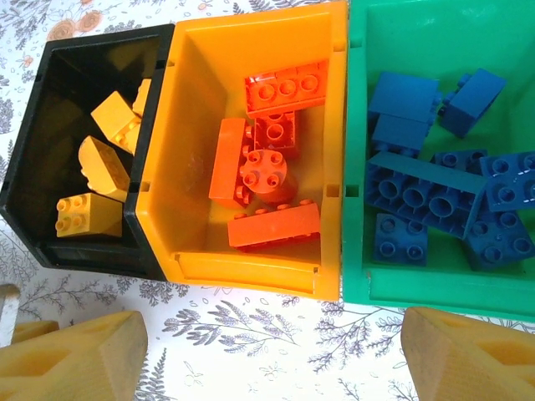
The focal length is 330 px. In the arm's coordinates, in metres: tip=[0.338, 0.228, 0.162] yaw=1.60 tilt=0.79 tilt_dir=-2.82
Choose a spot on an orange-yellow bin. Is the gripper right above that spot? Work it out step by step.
Orange-yellow bin: at (252, 280)
Spot straight below the gripper: (332, 312)
Gap right in the picture ≈ -0.045 m
Gap up in the picture ≈ 0.021 m
Picture right, in the arm's axes = (cos(yaw), sin(yaw)) = (cos(1.60), sin(1.60)) = (-0.029, 1.000)
Picture up, in the arm's axes = (-sin(yaw), cos(yaw)) = (-1.000, -0.029)
Move = gap right × picture right + gap up × picture up = -0.045 × (-0.029, 1.000) + 0.021 × (-1.000, -0.029) = (-0.020, -0.046) m
Target = tip + move = (0.338, 0.228) + (-0.020, -0.046) = (0.318, 0.182) m
Length of the move = √((-0.020)² + (-0.046)²) = 0.050 m
Lined up (within 0.02 m)? 0.050 ≥ 0.02, so no
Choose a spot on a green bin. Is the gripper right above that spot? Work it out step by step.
Green bin: at (355, 125)
Spot straight below the gripper: (332, 312)
Gap right in the picture ≈ 0.029 m
Gap up in the picture ≈ 0.095 m
Picture right, in the arm's axes = (cos(yaw), sin(yaw)) = (cos(1.60), sin(1.60)) = (-0.029, 1.000)
Picture up, in the arm's axes = (-sin(yaw), cos(yaw)) = (-1.000, -0.029)
Move = gap right × picture right + gap up × picture up = 0.029 × (-0.029, 1.000) + 0.095 × (-1.000, -0.029) = (-0.096, 0.026) m
Target = tip + move = (0.338, 0.228) + (-0.096, 0.026) = (0.242, 0.254) m
Length of the move = √((-0.096)² + 0.026²) = 0.099 m
Lined up (within 0.02 m)? 0.099 ≥ 0.02, so no
